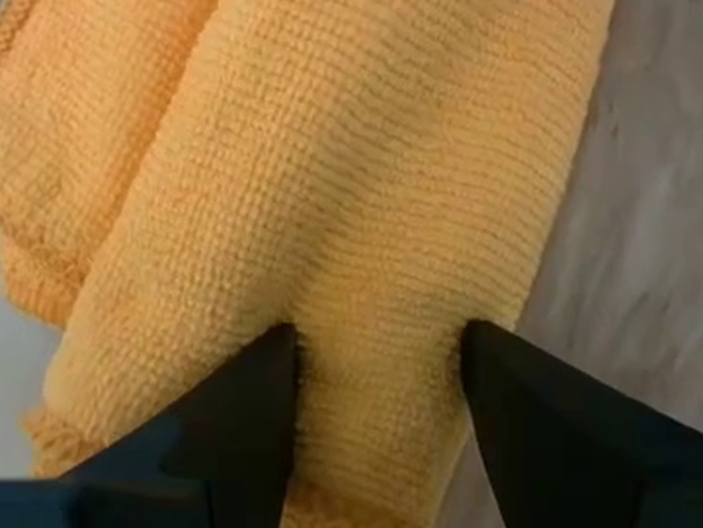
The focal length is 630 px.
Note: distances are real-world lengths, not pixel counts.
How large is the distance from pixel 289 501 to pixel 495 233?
55mm

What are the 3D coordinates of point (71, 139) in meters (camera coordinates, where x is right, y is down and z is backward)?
(-0.052, -0.023, -0.113)

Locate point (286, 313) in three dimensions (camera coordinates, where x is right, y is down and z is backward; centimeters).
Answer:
(-1.1, 0.8, -10.3)

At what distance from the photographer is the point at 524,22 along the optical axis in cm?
10.2

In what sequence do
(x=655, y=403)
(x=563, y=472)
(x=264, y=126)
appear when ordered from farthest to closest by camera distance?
(x=655, y=403)
(x=264, y=126)
(x=563, y=472)

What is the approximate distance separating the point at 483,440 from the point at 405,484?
0.050ft

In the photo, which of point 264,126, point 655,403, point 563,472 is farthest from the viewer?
point 655,403

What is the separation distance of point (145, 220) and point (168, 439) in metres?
0.044

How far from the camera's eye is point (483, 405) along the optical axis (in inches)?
3.84

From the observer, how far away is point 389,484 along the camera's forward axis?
104 mm

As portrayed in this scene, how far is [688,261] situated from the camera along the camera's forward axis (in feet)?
0.372

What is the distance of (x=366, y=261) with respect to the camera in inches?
3.99

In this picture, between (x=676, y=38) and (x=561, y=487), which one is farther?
(x=676, y=38)

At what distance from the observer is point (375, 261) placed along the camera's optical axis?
101 millimetres

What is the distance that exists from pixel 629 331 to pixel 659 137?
35mm

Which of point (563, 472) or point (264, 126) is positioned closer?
point (563, 472)

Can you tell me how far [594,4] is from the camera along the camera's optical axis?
0.106 metres

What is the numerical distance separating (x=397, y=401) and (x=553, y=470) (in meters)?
0.032

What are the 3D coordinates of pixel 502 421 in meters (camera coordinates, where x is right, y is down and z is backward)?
(0.021, 0.022, -0.090)

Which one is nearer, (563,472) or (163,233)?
(563,472)

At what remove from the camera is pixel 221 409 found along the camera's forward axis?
2.87 inches

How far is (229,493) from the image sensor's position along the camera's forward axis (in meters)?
0.062

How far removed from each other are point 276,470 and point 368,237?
1.49 inches
